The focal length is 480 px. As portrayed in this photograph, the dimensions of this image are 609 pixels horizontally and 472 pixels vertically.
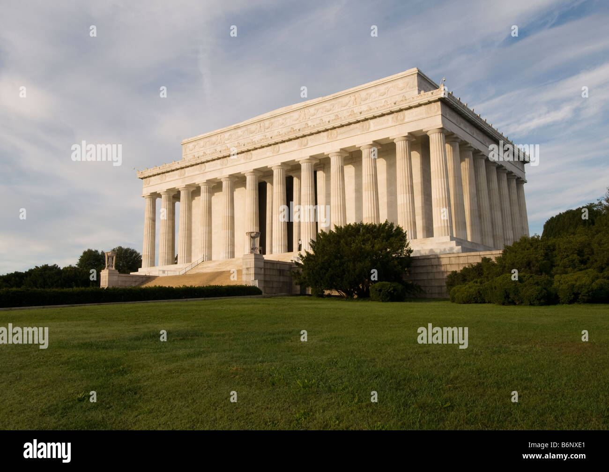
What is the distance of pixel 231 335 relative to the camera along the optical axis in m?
12.5

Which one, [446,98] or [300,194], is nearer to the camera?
[446,98]

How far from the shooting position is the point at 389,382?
7.75 meters

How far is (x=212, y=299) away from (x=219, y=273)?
48.8 ft

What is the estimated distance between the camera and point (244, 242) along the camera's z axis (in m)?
61.6

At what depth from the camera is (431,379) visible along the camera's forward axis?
7879mm

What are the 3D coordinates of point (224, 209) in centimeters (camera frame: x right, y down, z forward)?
(-988, -324, 5947)

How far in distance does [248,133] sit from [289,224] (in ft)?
42.5

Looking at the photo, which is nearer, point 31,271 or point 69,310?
point 69,310

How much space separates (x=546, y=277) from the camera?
23797 millimetres

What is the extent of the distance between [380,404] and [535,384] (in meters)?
2.63

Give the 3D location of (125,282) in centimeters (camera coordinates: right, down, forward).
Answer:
(-1692, 443, 4553)

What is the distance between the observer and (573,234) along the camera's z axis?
3606cm

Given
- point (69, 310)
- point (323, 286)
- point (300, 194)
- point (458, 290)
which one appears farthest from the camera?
point (300, 194)

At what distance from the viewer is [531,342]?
1080 cm

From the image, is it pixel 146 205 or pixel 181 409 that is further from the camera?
pixel 146 205

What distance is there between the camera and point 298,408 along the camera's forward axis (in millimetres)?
6766

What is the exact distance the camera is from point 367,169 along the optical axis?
49.0 m

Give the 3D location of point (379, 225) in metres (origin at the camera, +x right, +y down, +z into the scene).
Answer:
(5.39, -0.74, 34.69)

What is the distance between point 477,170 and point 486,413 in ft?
163

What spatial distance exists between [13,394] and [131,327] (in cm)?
670

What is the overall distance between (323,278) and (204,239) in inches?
1250
